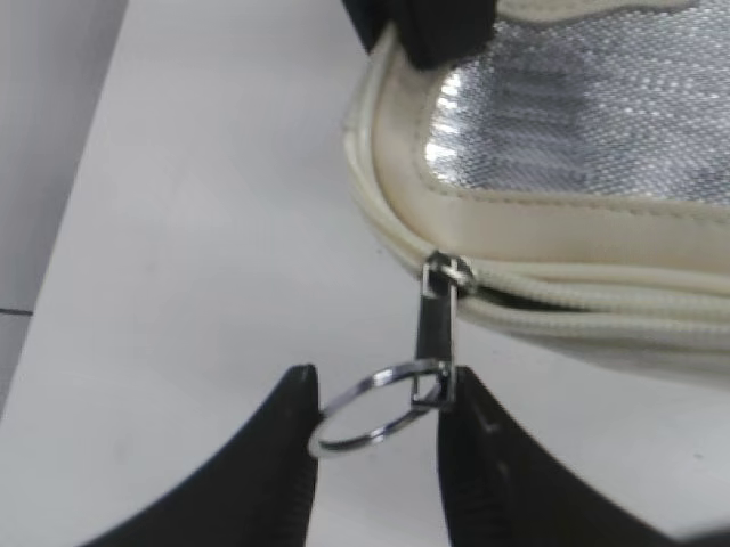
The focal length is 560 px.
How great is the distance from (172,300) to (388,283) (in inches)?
5.12

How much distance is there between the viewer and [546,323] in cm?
9.7

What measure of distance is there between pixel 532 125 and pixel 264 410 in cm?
7.3

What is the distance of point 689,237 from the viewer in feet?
0.304

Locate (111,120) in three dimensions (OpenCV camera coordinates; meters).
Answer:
(-0.164, -0.087, 0.366)

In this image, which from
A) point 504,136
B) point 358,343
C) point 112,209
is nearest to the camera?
point 504,136

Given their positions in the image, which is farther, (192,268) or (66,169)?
(66,169)

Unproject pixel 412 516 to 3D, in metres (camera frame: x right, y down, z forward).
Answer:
(0.020, 0.112, 0.242)

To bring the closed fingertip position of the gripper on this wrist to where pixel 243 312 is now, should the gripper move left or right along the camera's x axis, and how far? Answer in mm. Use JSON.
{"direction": "left", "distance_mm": 66}

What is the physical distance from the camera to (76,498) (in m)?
0.316

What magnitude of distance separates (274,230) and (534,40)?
0.207 meters

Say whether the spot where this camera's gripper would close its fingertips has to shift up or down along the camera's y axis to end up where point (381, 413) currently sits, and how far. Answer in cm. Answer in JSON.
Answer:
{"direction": "down", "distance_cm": 4.0}

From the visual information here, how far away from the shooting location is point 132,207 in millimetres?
343

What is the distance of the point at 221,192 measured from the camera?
318mm

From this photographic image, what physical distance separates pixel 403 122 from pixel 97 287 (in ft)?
0.942

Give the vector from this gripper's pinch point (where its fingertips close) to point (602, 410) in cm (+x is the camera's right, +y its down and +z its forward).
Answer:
(9.1, 2.9, 10.0)

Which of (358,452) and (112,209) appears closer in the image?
(358,452)

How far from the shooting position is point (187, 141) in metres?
0.336

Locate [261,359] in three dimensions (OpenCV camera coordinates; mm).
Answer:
(-53, 53, 286)

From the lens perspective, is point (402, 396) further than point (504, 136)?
Yes

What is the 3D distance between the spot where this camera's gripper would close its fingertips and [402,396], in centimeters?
13.5

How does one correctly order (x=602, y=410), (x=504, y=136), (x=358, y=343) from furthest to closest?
(x=358, y=343)
(x=602, y=410)
(x=504, y=136)

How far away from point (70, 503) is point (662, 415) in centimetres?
30.6

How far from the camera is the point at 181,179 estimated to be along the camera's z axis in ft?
1.090

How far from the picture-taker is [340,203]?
286 mm

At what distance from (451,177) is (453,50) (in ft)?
0.081

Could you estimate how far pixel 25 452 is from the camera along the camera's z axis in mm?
338
